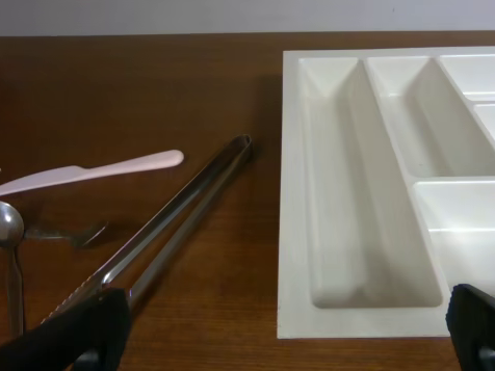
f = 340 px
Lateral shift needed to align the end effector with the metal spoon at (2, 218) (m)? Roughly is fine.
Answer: 0.23 m to the left.
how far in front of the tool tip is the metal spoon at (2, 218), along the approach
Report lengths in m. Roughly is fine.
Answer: 0.16 m.
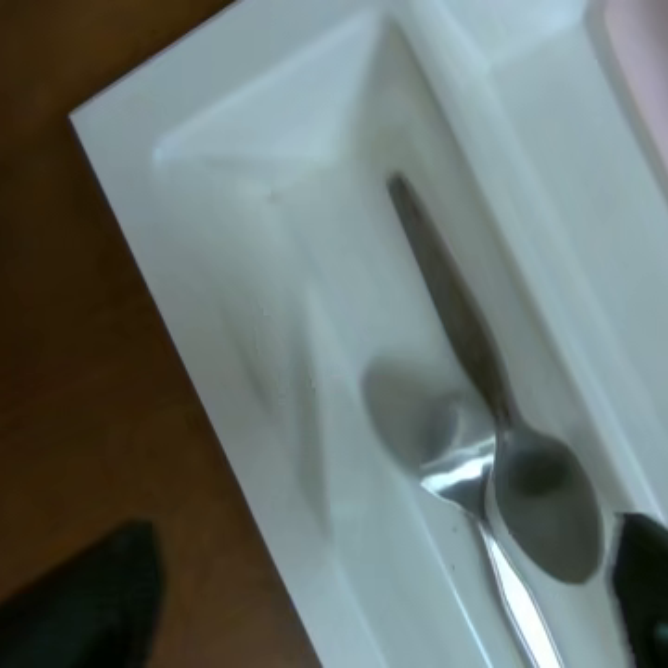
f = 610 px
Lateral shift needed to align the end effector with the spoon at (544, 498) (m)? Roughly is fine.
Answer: 0.05 m to the right.
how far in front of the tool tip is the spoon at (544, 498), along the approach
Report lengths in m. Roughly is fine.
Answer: 0.07 m.
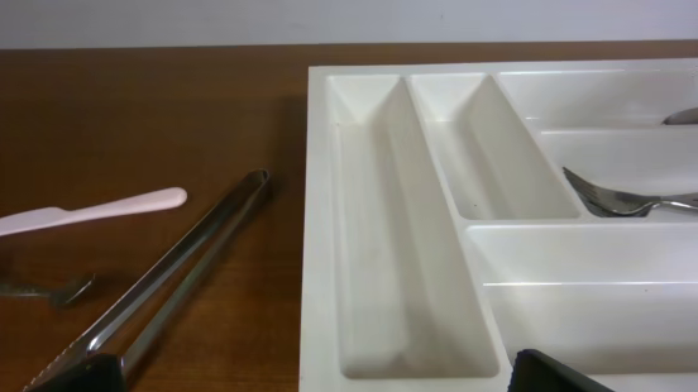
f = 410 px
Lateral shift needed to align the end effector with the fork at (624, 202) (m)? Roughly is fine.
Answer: 0.24 m to the right.
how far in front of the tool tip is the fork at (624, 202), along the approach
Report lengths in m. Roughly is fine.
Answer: 0.23 m.
